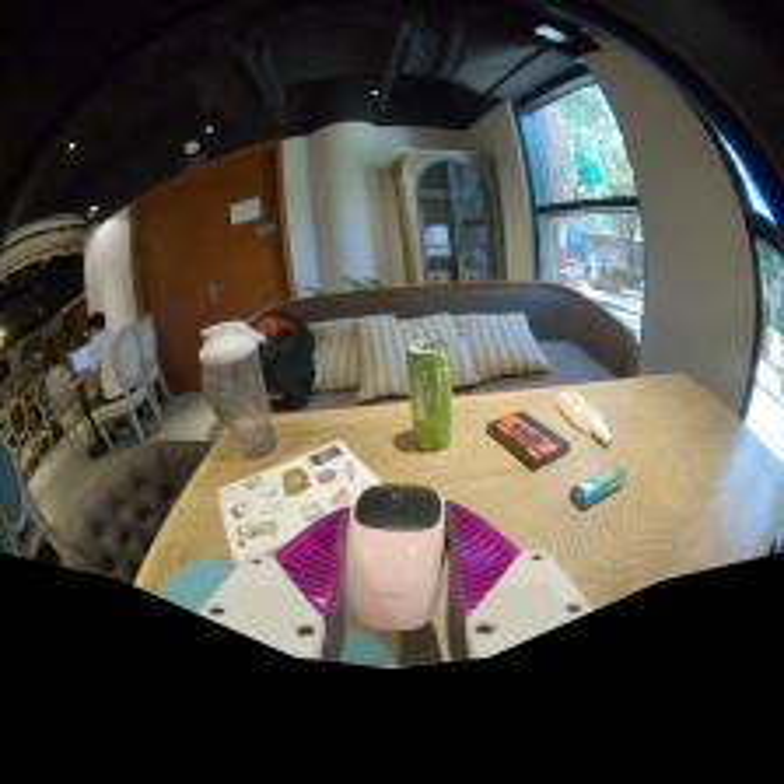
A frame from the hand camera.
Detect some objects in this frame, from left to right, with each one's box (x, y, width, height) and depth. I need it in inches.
white chair: [136, 315, 36, 84]; 87.8 in
white sticker sheet: [217, 441, 165, 123]; 13.8 in
black backpack: [256, 312, 59, 98]; 48.4 in
striped pillow: [308, 318, 56, 74]; 49.8 in
striped pillow: [357, 315, 126, 87]; 47.7 in
glass door cabinet: [396, 150, 112, 134]; 84.3 in
green soda can: [406, 340, 46, 112]; 15.2 in
striped pillow: [455, 312, 98, 70]; 47.0 in
black red cassette tape: [486, 413, 84, 56]; 16.7 in
white glue bottle: [556, 392, 56, 52]; 17.8 in
blue green battery: [570, 466, 56, 45]; 11.7 in

